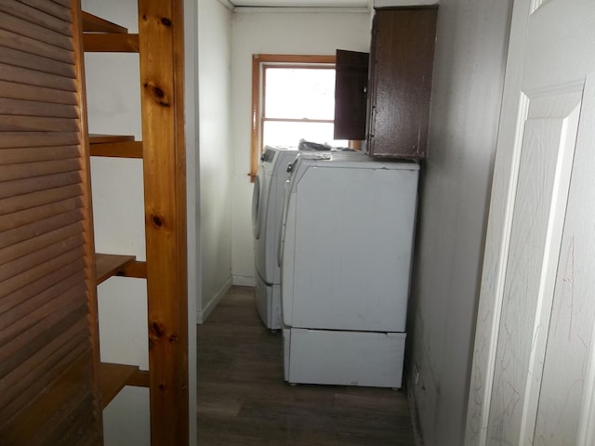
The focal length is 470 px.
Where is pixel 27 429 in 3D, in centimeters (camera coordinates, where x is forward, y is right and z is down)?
(97, -56, 43)

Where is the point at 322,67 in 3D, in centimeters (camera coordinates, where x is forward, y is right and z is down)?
(420, 22, -139)

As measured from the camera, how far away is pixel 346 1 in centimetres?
379

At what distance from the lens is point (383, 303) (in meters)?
2.64

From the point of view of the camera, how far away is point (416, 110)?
2.40m

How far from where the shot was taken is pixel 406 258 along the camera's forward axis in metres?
2.60

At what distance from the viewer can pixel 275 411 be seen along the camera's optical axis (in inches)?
100.0

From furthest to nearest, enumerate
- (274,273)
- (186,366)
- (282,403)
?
1. (274,273)
2. (282,403)
3. (186,366)

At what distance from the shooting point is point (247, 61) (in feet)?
13.7

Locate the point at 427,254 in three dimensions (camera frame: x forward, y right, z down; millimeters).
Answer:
(2385, 655, 157)

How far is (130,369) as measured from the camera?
5.32 ft

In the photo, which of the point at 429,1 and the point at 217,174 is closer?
the point at 429,1

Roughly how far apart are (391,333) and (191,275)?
1.36m

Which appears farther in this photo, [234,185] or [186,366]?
[234,185]

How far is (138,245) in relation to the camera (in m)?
1.69

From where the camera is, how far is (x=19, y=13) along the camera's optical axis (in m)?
0.87

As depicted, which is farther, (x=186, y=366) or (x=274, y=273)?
(x=274, y=273)

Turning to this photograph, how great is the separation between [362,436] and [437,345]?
0.70 metres

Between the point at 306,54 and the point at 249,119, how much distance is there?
0.75 metres

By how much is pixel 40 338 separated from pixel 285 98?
3.63 m

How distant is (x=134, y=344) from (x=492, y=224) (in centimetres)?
135

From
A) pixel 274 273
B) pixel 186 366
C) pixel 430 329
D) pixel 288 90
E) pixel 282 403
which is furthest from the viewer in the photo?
pixel 288 90

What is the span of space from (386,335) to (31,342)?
2.04 m
